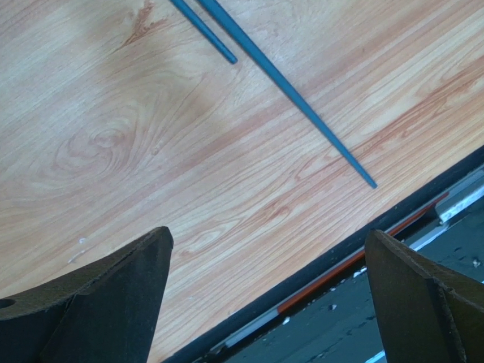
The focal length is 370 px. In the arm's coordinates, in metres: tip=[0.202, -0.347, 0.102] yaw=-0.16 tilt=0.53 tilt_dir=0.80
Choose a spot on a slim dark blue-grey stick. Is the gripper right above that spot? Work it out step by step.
Slim dark blue-grey stick: pixel (233, 25)
Where the gripper would land: (222, 159)
Offset right in the picture ≈ 0.009 m
Offset up in the picture ≈ 0.077 m
Picture right, in the arm's axes = (cos(yaw), sin(yaw)) = (cos(-0.16), sin(-0.16)) = (0.987, -0.159)
Picture up, in the arm's axes = (-sin(yaw), cos(yaw)) = (0.159, 0.987)
Move = offset right × picture right + offset up × picture up = 0.009 × (0.987, -0.159) + 0.077 × (0.159, 0.987) = (0.021, 0.075) m
Goal = tip + move = (0.202, -0.347) + (0.021, 0.075) = (0.223, -0.272) m
Length of the move = √(0.021² + 0.075²) = 0.078 m
Lined up (within 0.02 m)? 0.078 ≥ 0.02, so no
